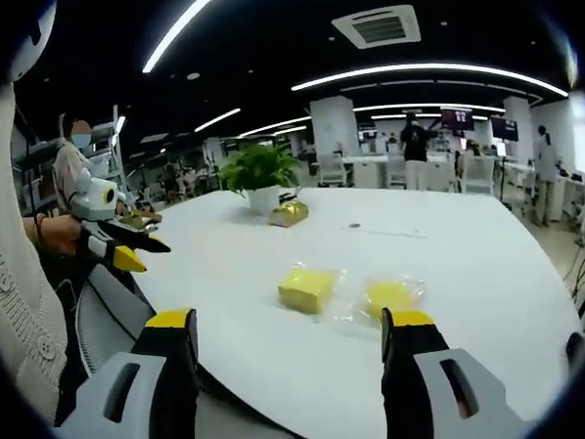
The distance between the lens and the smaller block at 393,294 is 0.3m.
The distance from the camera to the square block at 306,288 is 0.3m.
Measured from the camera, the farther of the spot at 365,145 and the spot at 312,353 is the spot at 365,145.
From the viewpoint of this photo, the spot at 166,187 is 5.0m away.
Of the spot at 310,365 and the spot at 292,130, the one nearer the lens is the spot at 310,365.
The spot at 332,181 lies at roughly 3.6m from the camera.
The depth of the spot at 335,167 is 3.5m.
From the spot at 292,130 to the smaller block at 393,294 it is 5.8m.
